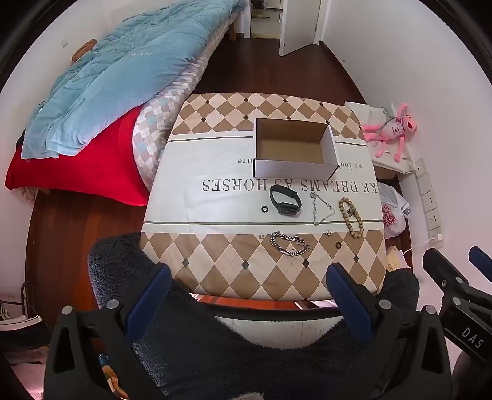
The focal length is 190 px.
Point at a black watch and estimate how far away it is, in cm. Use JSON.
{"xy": [286, 209], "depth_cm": 36.8}
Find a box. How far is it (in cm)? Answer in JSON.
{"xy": [292, 149], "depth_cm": 44.3}
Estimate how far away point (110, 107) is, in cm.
37.0
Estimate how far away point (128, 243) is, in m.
0.332
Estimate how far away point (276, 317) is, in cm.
34.6
